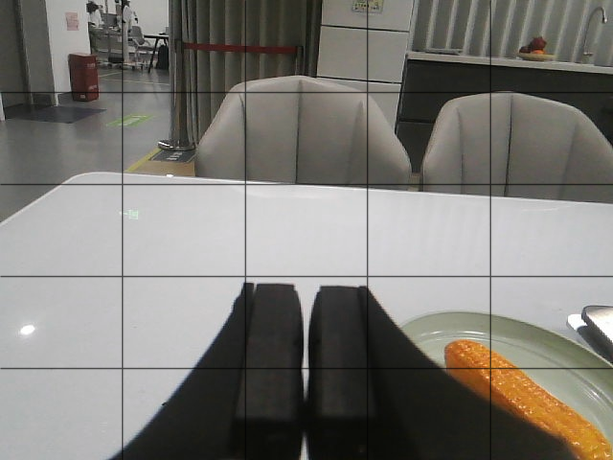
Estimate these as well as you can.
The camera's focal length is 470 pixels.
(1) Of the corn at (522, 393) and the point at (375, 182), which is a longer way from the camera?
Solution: the point at (375, 182)
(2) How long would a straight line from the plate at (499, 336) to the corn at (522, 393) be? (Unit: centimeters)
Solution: 11.7 cm
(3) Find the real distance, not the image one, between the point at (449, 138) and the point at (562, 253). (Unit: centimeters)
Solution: 50.9 cm
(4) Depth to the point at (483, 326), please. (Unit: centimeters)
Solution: 44.1 cm
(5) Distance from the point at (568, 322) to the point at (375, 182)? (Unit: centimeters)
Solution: 66.4 cm
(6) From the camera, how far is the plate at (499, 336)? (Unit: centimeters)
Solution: 43.7 cm
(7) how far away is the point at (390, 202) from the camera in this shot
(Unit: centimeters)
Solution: 82.0 cm
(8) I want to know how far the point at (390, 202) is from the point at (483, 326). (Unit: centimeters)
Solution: 39.8 cm
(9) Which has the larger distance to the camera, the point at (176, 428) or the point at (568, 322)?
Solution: the point at (568, 322)
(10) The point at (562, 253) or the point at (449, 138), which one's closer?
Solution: the point at (562, 253)
